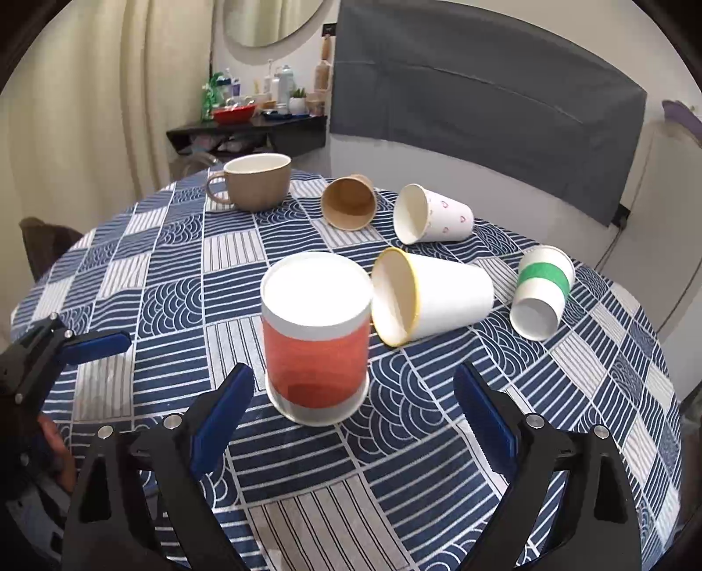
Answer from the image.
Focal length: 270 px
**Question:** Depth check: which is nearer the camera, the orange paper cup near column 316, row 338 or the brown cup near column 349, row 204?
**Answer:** The orange paper cup is closer to the camera.

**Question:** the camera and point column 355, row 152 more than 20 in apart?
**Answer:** yes

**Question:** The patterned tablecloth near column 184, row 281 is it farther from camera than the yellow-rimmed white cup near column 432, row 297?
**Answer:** yes

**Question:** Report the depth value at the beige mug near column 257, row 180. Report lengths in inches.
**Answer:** Looks like 12.6 in.

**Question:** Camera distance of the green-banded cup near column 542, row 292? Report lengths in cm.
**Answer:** That's 20.5 cm.

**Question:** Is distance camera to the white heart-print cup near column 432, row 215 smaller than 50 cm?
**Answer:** yes

